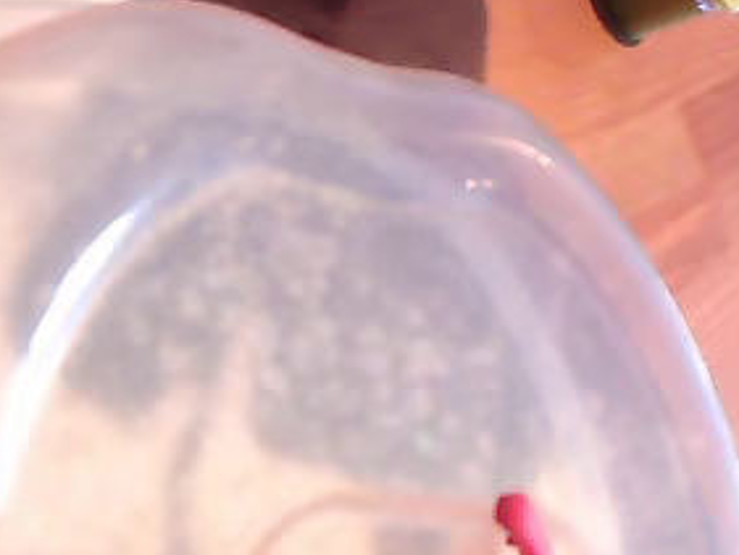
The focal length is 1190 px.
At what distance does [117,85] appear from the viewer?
0.19 metres

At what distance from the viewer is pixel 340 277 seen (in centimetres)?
22.0

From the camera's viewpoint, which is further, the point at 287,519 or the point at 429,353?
the point at 429,353

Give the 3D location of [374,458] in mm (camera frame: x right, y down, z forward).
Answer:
(1, 33, 216)

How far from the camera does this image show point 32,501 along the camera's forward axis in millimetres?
173

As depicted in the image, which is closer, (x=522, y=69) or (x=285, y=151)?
(x=285, y=151)

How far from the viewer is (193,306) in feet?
0.65

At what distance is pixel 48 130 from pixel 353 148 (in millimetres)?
62

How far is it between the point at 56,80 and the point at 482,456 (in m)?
0.11

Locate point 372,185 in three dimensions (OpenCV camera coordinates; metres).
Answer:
(0.001, -0.017, 0.228)

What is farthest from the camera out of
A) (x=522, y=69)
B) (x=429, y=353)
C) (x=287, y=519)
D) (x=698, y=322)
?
(x=698, y=322)

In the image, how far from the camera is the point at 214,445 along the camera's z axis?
195 mm

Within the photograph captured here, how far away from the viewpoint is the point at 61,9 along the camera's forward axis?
0.19 metres

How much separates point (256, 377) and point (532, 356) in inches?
3.24

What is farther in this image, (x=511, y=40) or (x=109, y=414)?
(x=511, y=40)

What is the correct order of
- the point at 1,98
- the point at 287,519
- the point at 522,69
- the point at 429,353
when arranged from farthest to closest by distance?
the point at 522,69
the point at 429,353
the point at 287,519
the point at 1,98

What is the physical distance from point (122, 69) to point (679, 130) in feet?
0.69

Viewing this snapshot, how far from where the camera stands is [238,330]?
7.98 inches

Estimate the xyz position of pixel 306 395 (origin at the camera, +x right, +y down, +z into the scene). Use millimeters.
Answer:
(-11, 21, 210)

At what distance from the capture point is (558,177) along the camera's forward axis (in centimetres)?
29.7

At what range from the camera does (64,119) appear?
0.18m

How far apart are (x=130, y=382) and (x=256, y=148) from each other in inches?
1.88

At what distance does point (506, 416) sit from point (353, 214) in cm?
5.6
